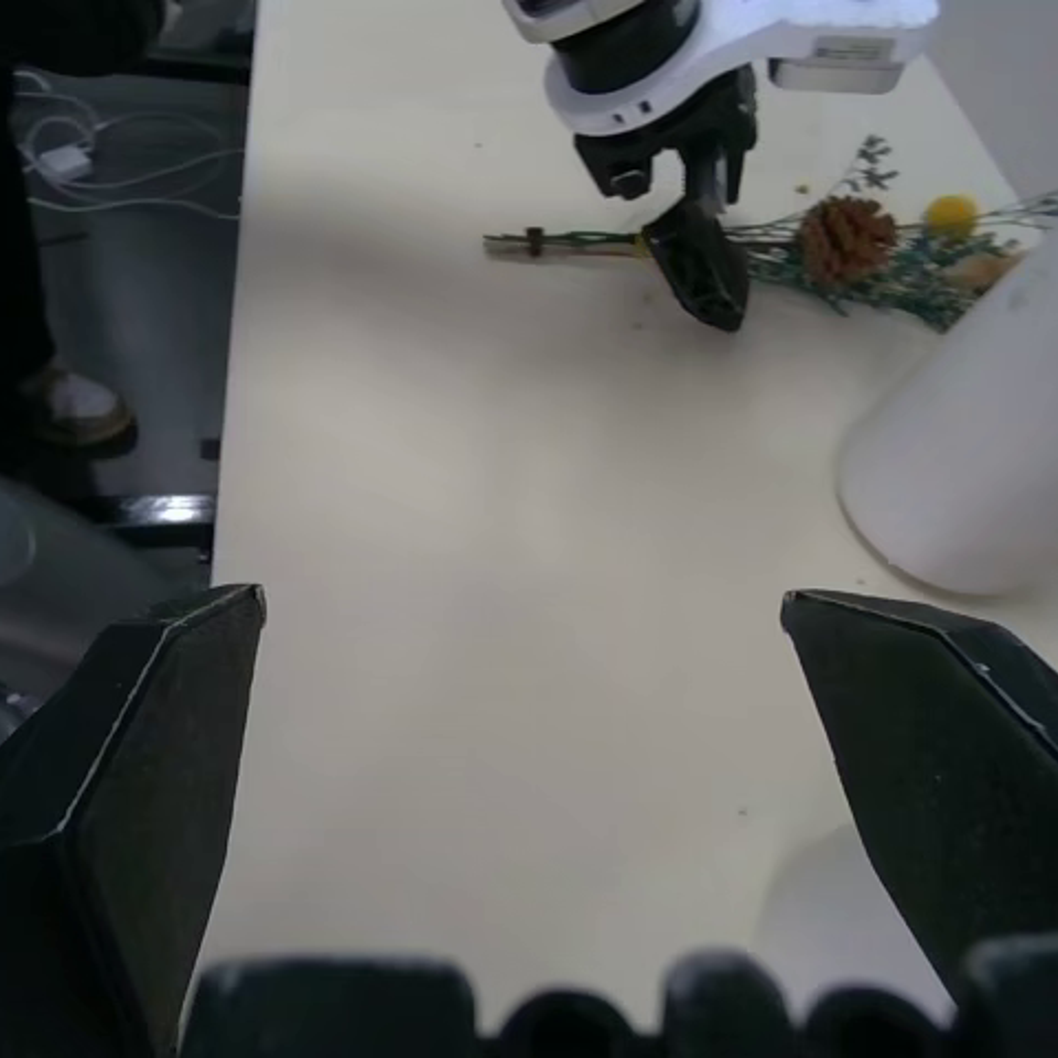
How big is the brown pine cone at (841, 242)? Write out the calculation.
Actual size ≈ 4.1 cm
Edge pixels: (799, 242), (893, 242)
Size in pixels = 893 - 799 = 94 px
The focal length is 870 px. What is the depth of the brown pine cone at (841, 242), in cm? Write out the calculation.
Depth = focal length · actual size / size in pixels = 870 · 4.1 / 94 = 37.9 cm
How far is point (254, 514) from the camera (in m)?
0.31
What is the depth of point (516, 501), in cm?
32.2
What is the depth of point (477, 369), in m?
0.35
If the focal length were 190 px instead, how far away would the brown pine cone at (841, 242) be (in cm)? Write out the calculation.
Depth = focal length · actual size / size in pixels = 190 · 4.1 / 94 = 8.3 cm
